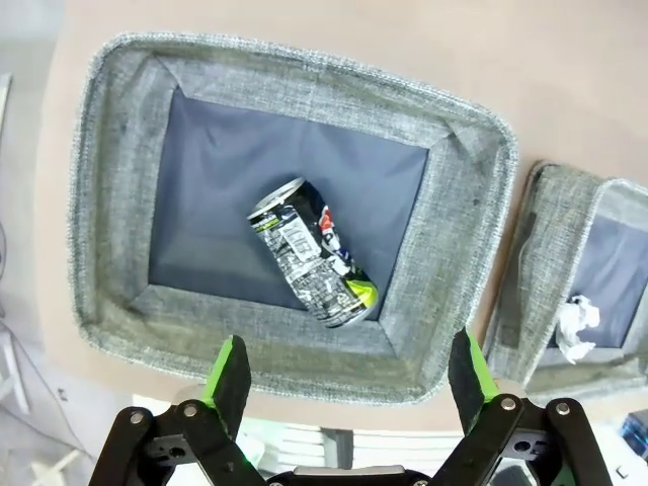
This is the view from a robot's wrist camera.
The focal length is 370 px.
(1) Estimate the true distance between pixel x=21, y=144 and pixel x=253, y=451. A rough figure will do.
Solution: Approx. 1364 mm
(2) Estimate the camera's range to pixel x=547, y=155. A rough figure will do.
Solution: Approx. 298 mm
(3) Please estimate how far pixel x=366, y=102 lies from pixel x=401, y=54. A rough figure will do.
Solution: Approx. 61 mm
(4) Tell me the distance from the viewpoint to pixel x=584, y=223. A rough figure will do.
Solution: Approx. 223 mm
